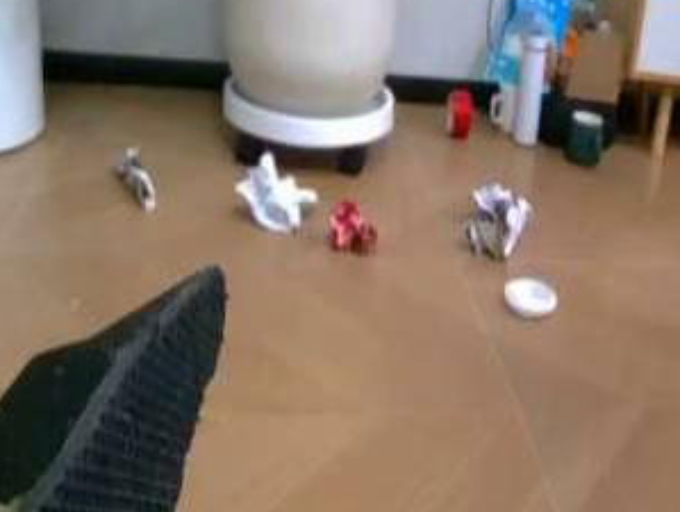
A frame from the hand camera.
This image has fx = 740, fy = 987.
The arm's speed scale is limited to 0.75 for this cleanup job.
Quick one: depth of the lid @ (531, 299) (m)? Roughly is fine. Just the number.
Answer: 1.2
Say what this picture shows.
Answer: It shows a gripper's view of a brown floor with crumpled scraps lying in front of a large pot and some household items.
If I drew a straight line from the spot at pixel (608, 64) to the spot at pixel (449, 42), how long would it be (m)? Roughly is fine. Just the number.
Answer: 0.5
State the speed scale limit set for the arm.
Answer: The arm's speed scale is limited to 0.75.
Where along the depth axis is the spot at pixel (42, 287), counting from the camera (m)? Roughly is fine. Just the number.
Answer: 1.2
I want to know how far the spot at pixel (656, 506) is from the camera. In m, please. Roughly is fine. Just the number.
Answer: 0.9
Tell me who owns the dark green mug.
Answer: Can't tell from the photo.
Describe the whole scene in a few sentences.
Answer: Several crumpled pieces of litter, some white or silvery and one red, are scattered on a brown floor with a small round white object nearby. Behind them, a large pale pot stands on a white wheeled base against the wall, with a white bottle, mugs and other items to its right. A dark, ridged gripper finger reaches in from the lower left.
